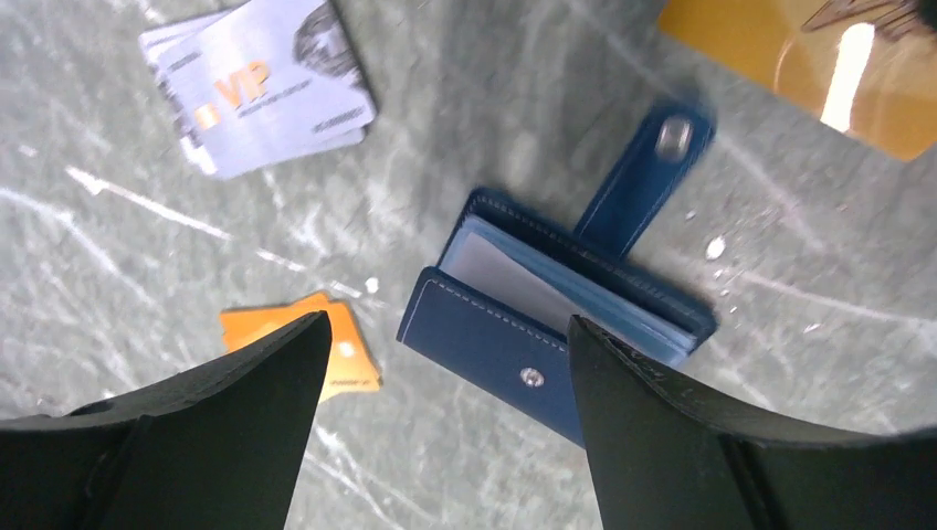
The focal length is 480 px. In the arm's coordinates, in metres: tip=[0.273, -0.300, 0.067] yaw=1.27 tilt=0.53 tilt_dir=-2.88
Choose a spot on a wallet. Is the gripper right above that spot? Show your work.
Wallet: at (525, 273)
Going straight down, the gripper lands at: (482, 272)
Gap right in the image ≈ 0.016 m
Gap up in the image ≈ 0.002 m
Image right, in the arm's axes = (cos(yaw), sin(yaw)) = (cos(1.27), sin(1.27)) = (0.296, 0.955)
Image up, in the arm's axes = (-sin(yaw), cos(yaw)) = (-0.955, 0.296)
Move = gap right × image right + gap up × image up = 0.016 × (0.296, 0.955) + 0.002 × (-0.955, 0.296) = (0.003, 0.016) m
New position = tip + move = (0.273, -0.300) + (0.003, 0.016) = (0.276, -0.284) m
Length of the move = √(0.003² + 0.016²) = 0.016 m
Lined up (within 0.02 m)? 0.016 < 0.02, so yes
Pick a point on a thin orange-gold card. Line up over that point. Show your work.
Thin orange-gold card: at (841, 54)
Going straight down, the gripper lands at: (482, 272)
Gap right in the image ≈ 0.099 m
Gap up in the image ≈ 0.078 m
Image right, in the arm's axes = (cos(yaw), sin(yaw)) = (cos(1.27), sin(1.27)) = (0.296, 0.955)
Image up, in the arm's axes = (-sin(yaw), cos(yaw)) = (-0.955, 0.296)
Move = gap right × image right + gap up × image up = 0.099 × (0.296, 0.955) + 0.078 × (-0.955, 0.296) = (-0.045, 0.118) m
New position = tip + move = (0.273, -0.300) + (-0.045, 0.118) = (0.228, -0.182) m
Length of the move = √((-0.045)² + 0.118²) = 0.126 m
Lined up already (within 0.02 m)? 0.126 ≥ 0.02, so no
